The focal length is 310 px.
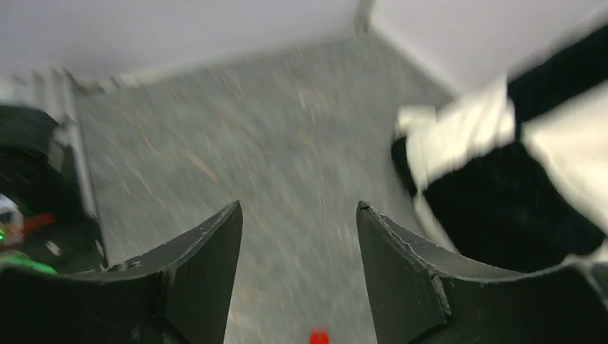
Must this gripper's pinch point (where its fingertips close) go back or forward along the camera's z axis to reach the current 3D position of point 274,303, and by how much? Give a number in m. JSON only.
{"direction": "forward", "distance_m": 0.225}

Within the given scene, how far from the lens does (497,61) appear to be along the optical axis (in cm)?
59.5

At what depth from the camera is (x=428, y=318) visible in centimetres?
6.8

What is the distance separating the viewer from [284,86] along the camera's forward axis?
0.634 meters

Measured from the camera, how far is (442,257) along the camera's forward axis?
0.270 ft

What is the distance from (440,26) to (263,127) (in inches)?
18.19

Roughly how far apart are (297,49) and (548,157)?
0.554 metres

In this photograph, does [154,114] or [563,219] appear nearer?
[563,219]

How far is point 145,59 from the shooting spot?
656mm

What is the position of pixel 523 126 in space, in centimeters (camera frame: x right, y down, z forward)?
(24.9, -5.3, 34.7)

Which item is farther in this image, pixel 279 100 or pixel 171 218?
pixel 279 100

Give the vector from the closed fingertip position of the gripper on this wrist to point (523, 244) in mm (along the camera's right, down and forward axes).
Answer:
(234, 58, 173)

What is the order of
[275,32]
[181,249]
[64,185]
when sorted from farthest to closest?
1. [275,32]
2. [64,185]
3. [181,249]

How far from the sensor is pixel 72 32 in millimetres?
559

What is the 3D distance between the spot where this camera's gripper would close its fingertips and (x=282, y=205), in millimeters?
313

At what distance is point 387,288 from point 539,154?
322 mm

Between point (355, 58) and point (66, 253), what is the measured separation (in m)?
0.652

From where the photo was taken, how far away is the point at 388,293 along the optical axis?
0.319 ft

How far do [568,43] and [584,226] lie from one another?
225mm

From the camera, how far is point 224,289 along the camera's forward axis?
0.116 m

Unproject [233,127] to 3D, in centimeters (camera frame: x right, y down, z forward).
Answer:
(-12.2, -8.0, 54.8)

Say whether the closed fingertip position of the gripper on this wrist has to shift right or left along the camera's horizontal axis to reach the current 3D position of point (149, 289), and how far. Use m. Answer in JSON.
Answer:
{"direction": "left", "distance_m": 0.028}

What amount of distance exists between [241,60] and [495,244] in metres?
0.581

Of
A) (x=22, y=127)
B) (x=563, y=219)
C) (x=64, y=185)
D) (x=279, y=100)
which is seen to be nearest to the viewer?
(x=563, y=219)

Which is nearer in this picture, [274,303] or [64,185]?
[274,303]

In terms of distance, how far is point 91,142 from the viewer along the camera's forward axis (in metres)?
0.497

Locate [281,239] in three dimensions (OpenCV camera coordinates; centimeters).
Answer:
(-2.9, 9.2, 42.6)
